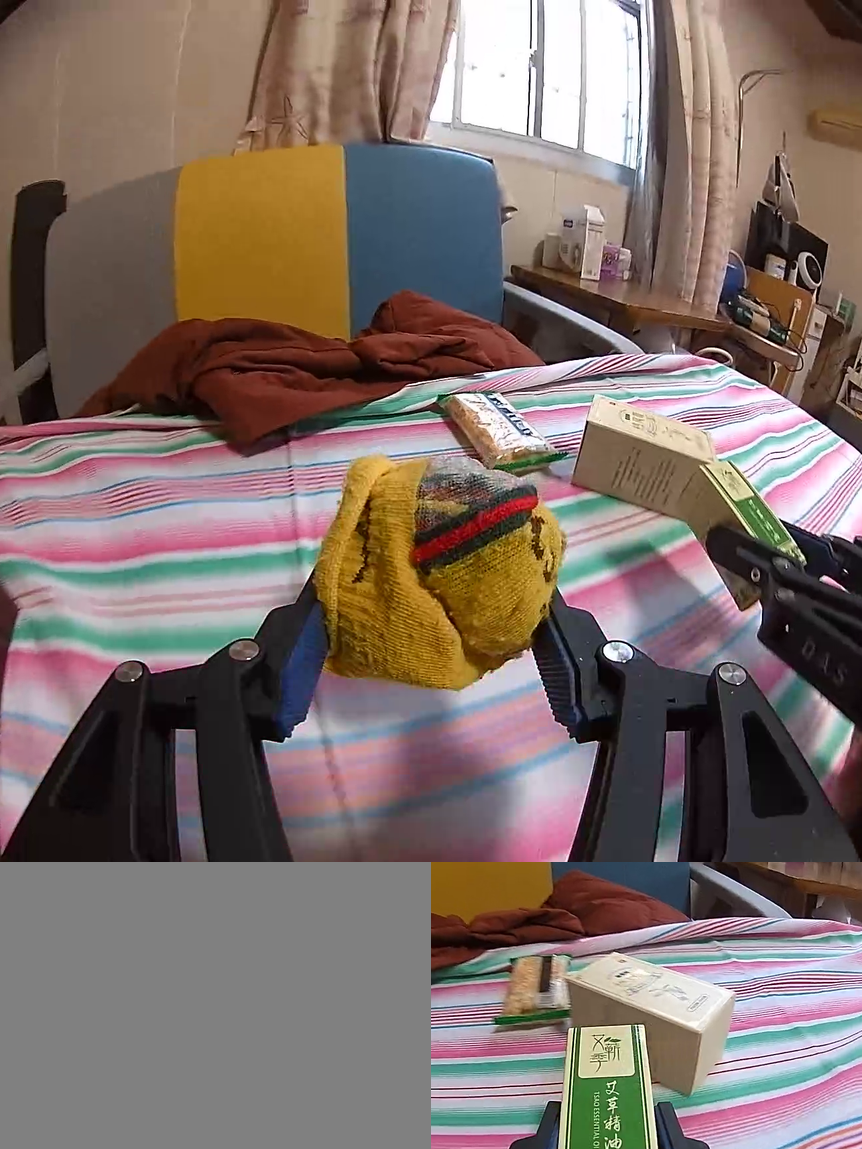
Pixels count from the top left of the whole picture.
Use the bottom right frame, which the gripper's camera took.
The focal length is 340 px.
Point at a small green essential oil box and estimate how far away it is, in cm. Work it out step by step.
Position in the image: (608, 1110)
Endpoints: (560, 1122), (655, 1122)
Apparent size = 655 - 560 = 95 px
Physical size ~ 3.0 cm
Depth = focal length * physical size / apparent size = 340 * 3.0 / 95 = 10.7 cm
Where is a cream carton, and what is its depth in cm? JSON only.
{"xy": [660, 1016], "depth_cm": 18.3}
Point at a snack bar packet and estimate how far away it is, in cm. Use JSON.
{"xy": [536, 989], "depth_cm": 26.7}
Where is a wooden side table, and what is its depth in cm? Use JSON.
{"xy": [810, 879], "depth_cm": 68.9}
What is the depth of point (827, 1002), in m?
0.273
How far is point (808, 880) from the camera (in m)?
0.670
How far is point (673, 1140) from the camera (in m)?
0.095
